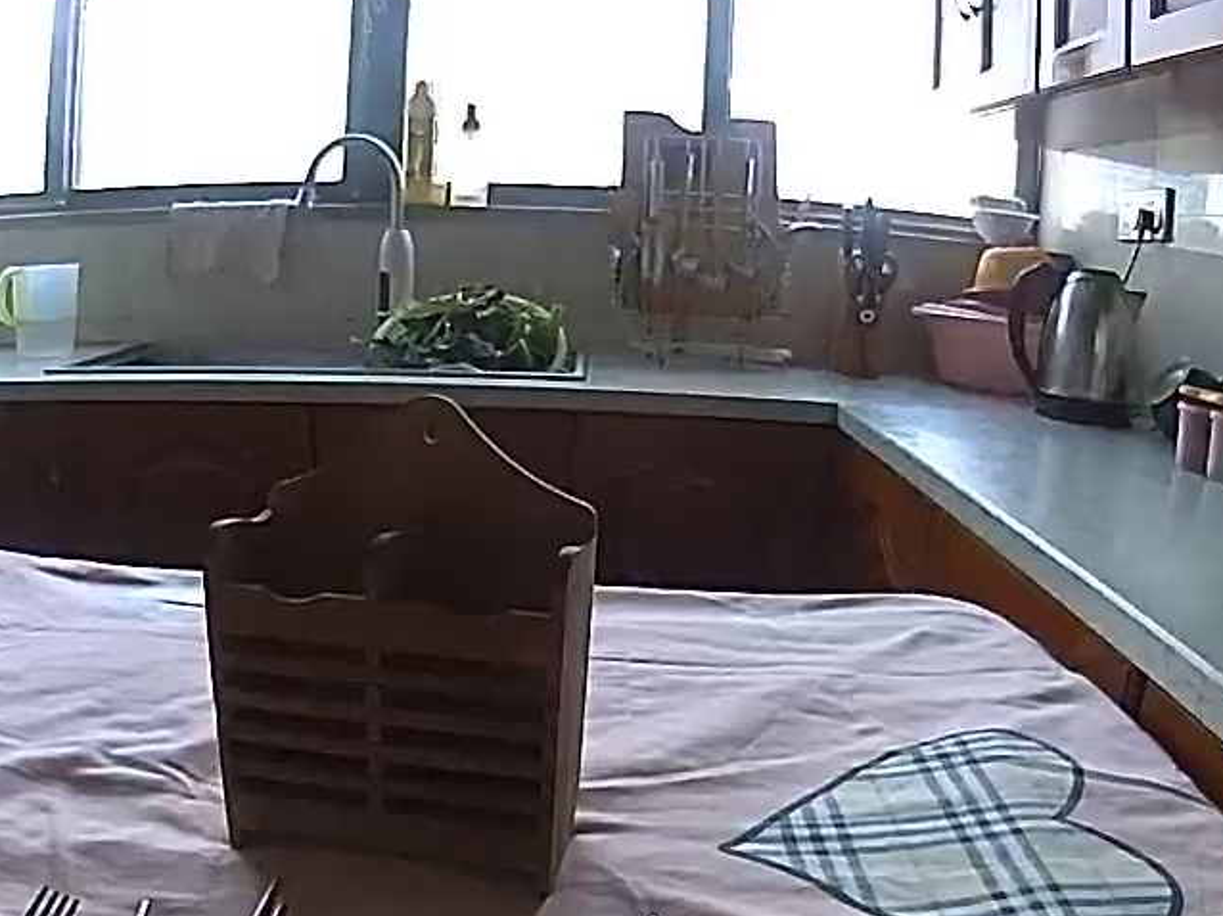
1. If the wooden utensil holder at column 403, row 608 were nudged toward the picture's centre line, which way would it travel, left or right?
right
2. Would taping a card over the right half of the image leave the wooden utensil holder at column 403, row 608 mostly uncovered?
yes
